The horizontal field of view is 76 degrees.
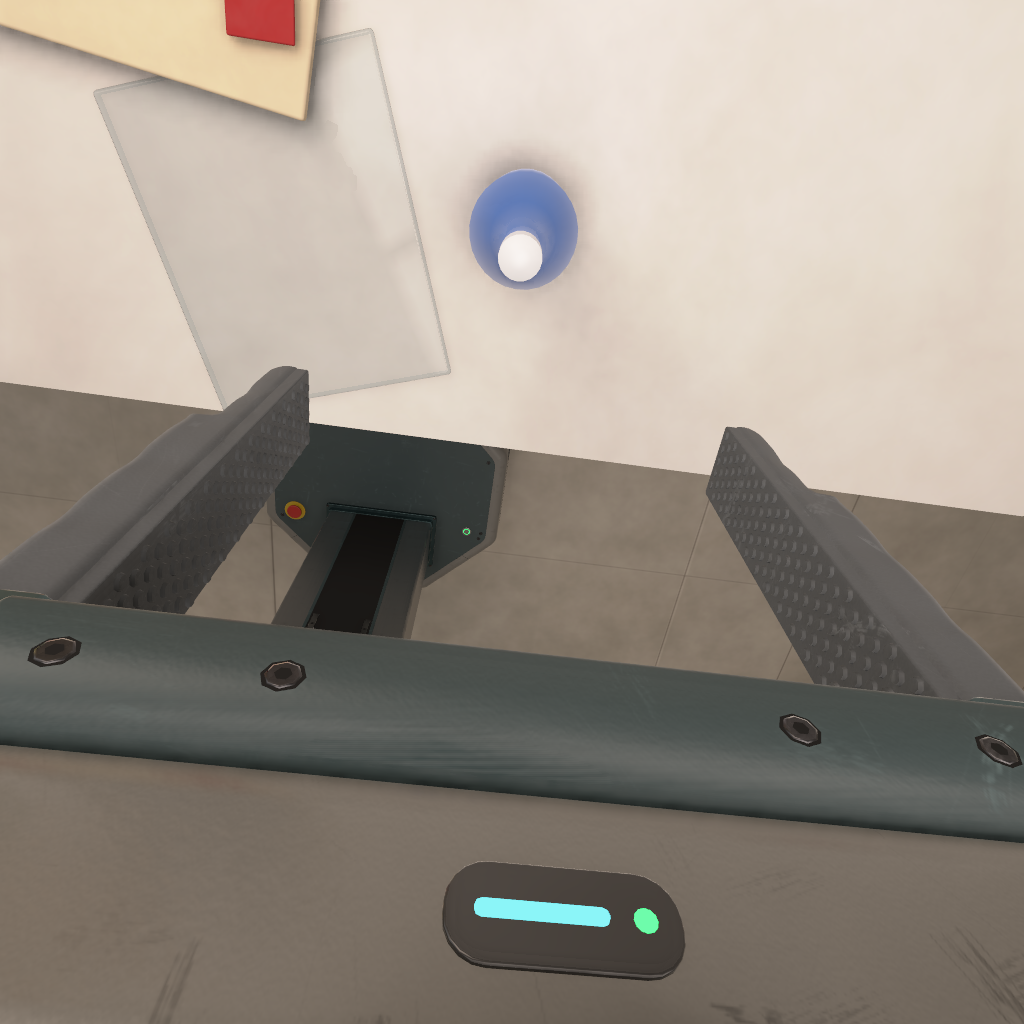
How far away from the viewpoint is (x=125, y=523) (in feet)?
0.365

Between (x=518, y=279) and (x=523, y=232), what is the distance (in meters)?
0.034

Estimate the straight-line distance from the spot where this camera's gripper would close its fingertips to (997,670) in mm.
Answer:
136

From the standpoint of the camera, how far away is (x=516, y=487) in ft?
5.862

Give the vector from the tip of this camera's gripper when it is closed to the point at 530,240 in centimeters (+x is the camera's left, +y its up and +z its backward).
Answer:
(-1.2, 16.7, -25.5)

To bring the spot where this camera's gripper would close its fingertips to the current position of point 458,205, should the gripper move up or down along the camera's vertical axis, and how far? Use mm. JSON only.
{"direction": "up", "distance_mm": 339}

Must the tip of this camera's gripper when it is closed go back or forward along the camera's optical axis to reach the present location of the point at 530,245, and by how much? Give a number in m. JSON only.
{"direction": "forward", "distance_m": 0.255}

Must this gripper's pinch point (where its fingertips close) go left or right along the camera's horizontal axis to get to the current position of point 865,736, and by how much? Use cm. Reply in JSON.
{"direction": "right", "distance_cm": 4.0}

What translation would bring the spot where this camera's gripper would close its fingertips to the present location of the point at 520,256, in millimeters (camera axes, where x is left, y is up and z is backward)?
(-5, 156, -255)

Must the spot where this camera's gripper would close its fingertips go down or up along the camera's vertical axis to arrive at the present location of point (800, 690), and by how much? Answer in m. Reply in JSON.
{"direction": "down", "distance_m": 0.047}

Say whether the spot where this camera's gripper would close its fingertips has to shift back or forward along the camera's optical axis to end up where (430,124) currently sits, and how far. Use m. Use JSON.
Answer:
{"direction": "forward", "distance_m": 0.530}

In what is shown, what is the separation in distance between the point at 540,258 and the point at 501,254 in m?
0.028

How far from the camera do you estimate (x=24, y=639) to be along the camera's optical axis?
0.232 ft

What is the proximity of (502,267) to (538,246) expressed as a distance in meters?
0.029

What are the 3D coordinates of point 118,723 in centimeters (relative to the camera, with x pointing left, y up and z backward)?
(3.8, -2.0, -6.3)

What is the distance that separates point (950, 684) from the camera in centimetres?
10.4

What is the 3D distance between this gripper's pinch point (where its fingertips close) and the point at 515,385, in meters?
0.692

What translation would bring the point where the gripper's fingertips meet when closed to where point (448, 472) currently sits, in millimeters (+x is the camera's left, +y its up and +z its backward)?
(145, 65, -1272)

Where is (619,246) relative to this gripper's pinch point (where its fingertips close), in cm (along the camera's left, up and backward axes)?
(-13.0, 29.9, -59.0)

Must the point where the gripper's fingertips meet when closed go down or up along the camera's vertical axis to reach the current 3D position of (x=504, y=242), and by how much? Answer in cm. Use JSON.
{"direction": "up", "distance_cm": 16.7}
